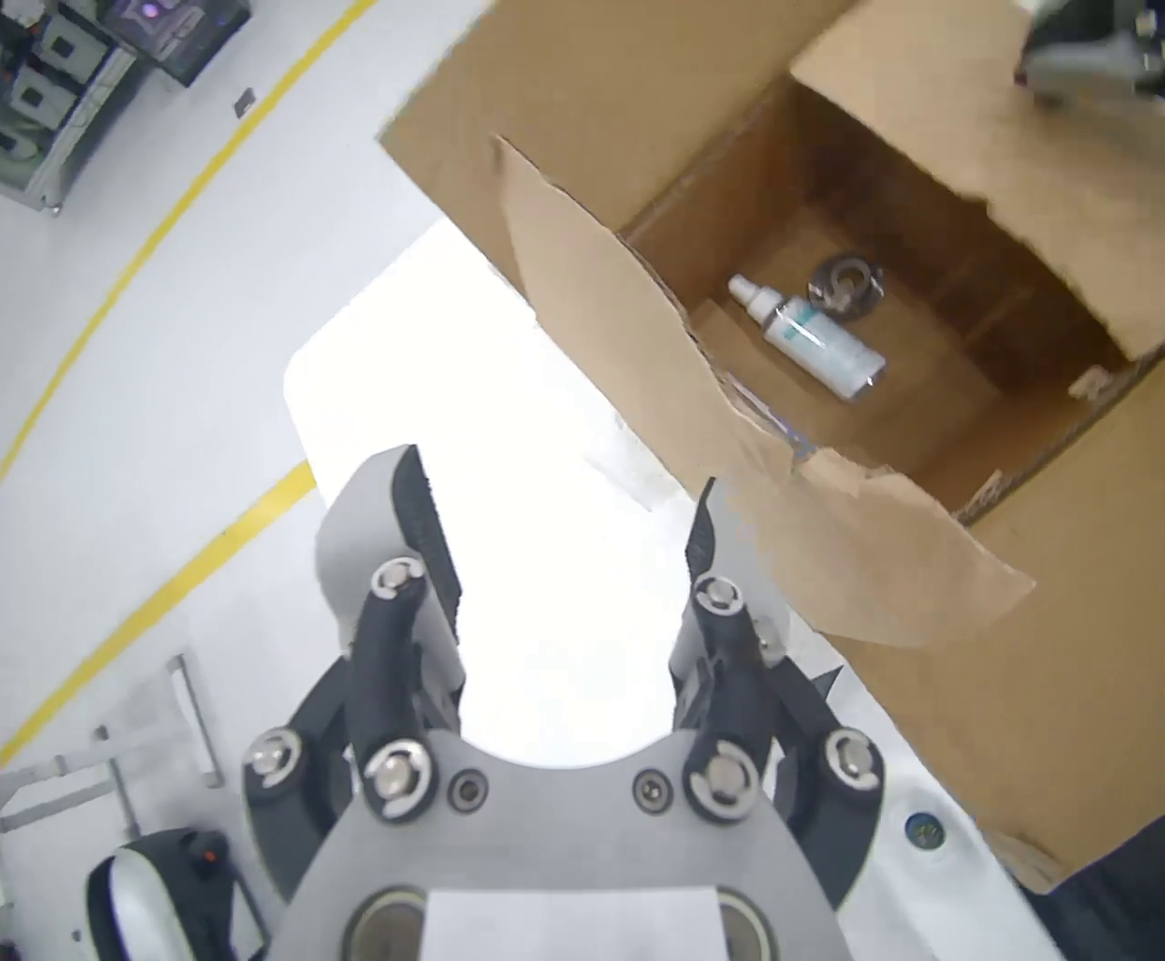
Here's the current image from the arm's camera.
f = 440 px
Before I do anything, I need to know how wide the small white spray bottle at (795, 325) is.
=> Around 4 centimetres.
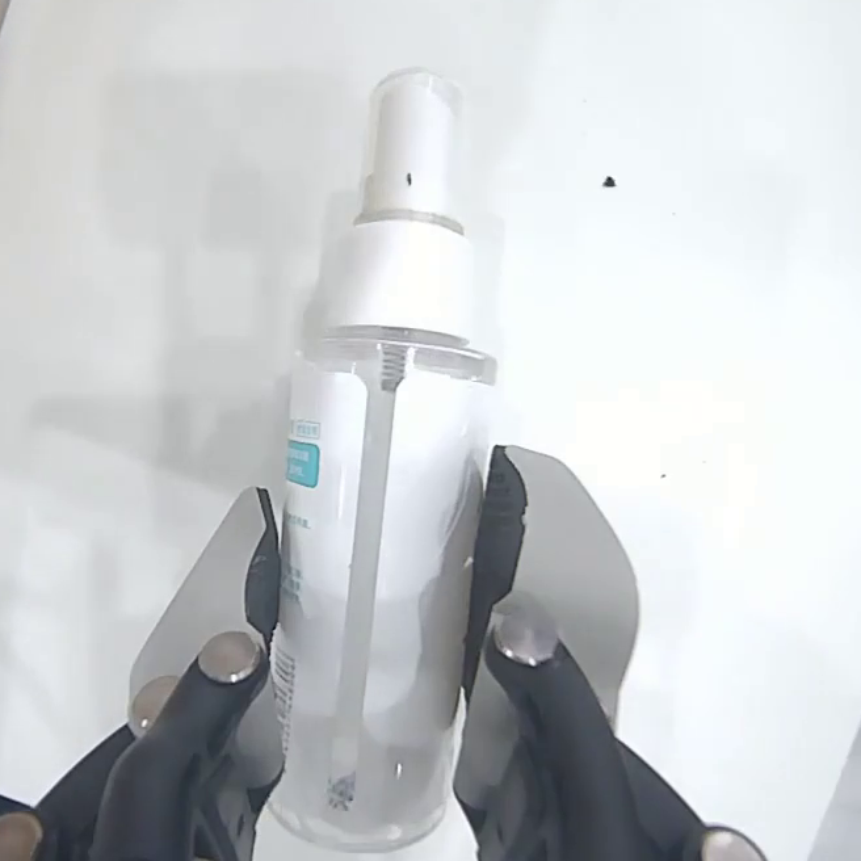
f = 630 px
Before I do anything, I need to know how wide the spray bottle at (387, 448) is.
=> Around 3 centimetres.
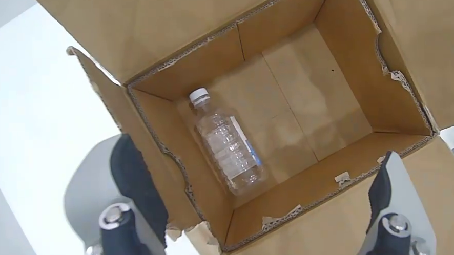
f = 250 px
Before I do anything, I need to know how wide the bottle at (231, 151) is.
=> Around 6 centimetres.
